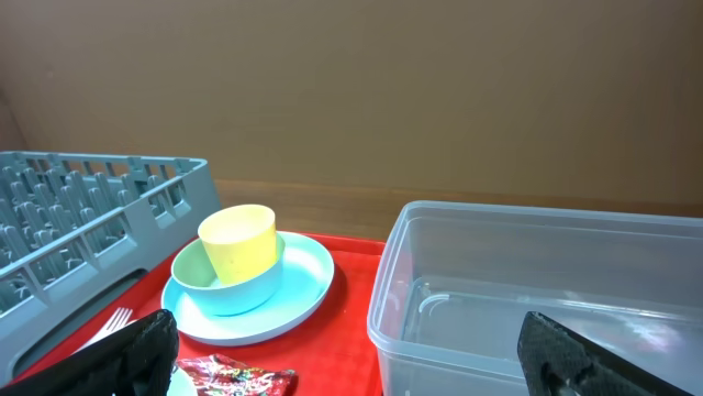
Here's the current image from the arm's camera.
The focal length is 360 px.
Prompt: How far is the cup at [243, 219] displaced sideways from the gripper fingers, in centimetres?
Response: 11.1 centimetres left

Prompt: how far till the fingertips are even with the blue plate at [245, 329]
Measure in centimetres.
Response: 18.2 centimetres

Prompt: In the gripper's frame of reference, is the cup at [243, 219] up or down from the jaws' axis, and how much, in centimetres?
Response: 10.5 centimetres down

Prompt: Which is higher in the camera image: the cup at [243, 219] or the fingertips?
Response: the cup at [243, 219]

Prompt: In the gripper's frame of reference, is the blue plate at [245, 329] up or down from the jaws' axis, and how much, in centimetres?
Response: 18.3 centimetres down

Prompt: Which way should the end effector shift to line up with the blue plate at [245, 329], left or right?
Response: left

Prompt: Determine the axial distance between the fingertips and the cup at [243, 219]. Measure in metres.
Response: 0.256 metres

